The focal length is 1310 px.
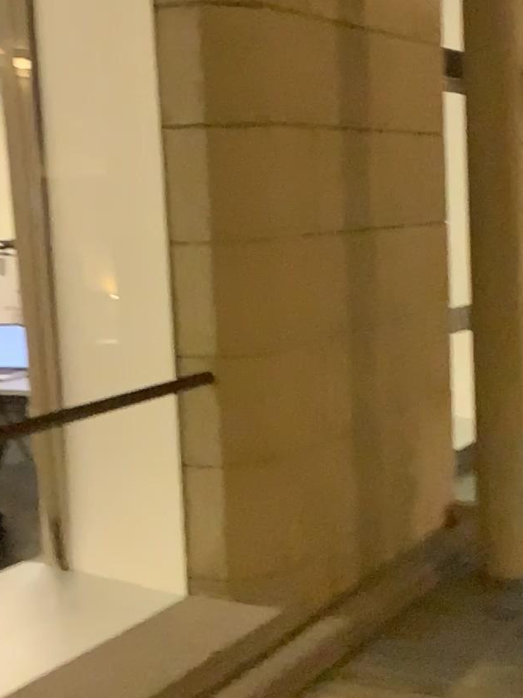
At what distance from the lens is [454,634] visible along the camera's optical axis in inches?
170

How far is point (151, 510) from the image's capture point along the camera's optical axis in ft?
15.4

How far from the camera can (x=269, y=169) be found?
448 centimetres

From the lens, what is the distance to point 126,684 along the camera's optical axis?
382cm

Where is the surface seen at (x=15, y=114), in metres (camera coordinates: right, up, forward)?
(-0.91, 0.87, 4.96)

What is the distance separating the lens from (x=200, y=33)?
171 inches

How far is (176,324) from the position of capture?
4.50 meters

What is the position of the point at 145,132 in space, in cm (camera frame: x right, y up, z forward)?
(-39, 73, 446)

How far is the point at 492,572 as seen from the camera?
4773mm

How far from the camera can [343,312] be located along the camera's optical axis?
16.2ft

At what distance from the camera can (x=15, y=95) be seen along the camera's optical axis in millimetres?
4942
